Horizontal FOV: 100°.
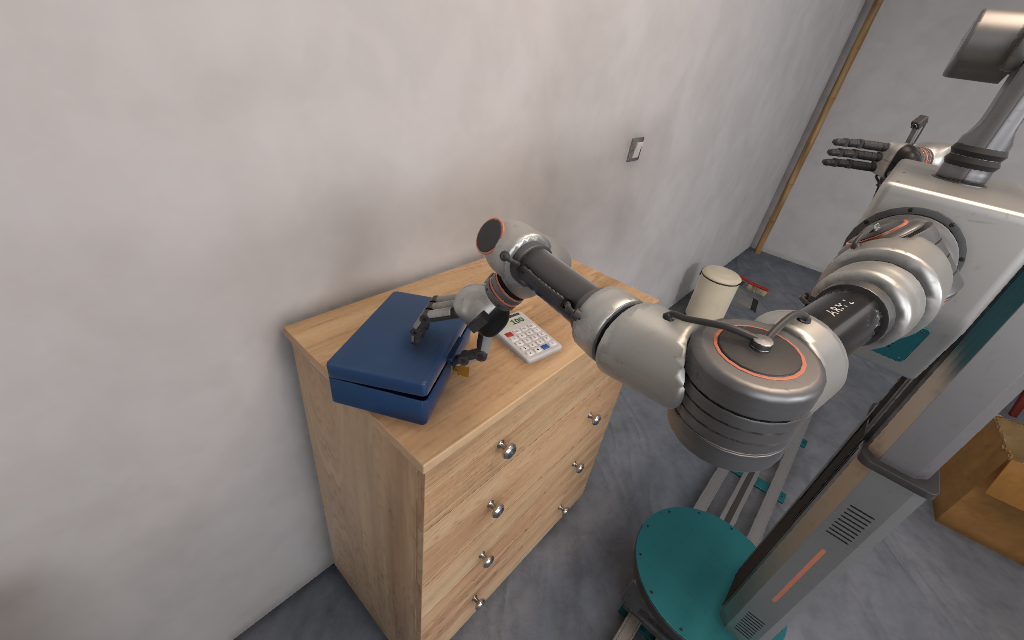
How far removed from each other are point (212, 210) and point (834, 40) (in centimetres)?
418.6

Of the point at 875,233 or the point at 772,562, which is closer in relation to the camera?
the point at 875,233

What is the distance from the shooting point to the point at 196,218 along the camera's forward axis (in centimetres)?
67.3

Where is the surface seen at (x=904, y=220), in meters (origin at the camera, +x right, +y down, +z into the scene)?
(0.491, -0.124, 0.537)

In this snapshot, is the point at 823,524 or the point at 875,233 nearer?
the point at 875,233

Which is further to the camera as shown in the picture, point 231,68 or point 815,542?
point 815,542

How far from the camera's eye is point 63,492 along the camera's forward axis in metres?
0.71

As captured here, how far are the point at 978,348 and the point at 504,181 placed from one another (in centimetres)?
98.5

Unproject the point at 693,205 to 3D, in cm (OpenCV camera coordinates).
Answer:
(104.0, -65.6, 246.0)

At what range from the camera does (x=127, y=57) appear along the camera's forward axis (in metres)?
0.54

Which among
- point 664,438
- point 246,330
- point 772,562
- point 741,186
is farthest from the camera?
point 741,186

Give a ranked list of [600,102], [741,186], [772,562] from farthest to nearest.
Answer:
[741,186] → [600,102] → [772,562]

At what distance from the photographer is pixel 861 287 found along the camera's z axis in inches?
17.61

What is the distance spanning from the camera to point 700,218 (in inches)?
105.45

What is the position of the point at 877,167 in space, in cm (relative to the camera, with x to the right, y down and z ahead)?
(85.5, -35.7, 100.5)

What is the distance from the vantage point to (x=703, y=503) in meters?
1.72

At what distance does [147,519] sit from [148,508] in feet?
0.09

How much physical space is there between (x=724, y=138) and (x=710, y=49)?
0.71 m

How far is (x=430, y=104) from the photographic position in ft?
2.92

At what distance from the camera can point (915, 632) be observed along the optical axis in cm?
145.1

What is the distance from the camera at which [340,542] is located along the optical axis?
1230 mm

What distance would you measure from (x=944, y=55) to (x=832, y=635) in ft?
13.12

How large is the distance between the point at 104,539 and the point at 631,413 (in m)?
1.92
